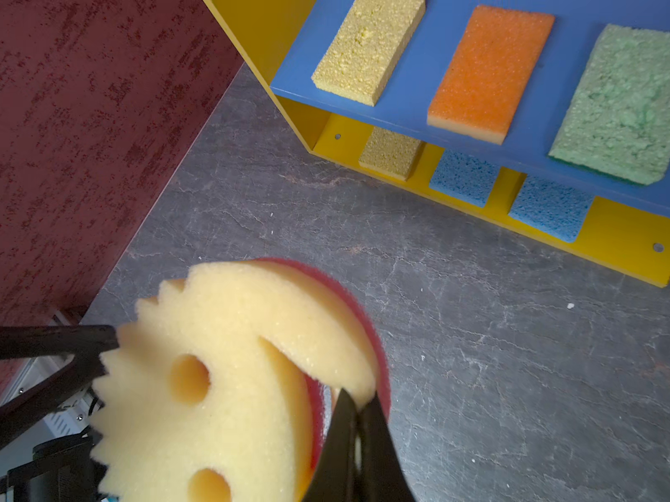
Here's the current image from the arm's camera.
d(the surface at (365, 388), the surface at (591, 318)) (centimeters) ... 36.7
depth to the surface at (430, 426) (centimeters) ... 33.5
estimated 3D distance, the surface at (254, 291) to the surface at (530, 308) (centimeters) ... 36.0
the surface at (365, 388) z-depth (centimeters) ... 8.2
